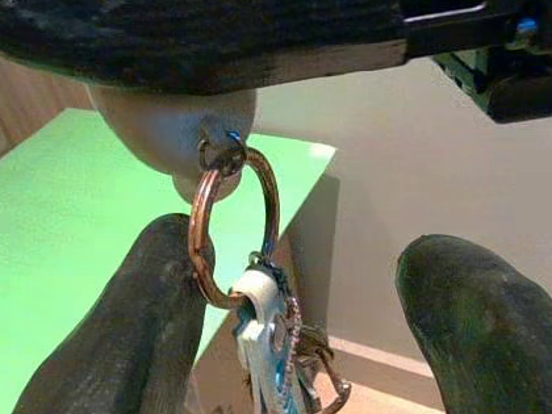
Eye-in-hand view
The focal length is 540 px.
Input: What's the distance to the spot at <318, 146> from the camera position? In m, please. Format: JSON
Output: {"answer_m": 0.678}
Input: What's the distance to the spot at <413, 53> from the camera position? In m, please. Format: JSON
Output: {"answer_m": 0.077}
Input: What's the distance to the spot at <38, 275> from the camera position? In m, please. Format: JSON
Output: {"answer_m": 0.553}
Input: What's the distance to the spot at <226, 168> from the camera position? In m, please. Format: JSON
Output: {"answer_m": 0.091}
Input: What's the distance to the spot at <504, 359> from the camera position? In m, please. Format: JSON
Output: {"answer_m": 0.067}
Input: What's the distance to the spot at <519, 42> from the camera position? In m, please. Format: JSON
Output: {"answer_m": 0.079}
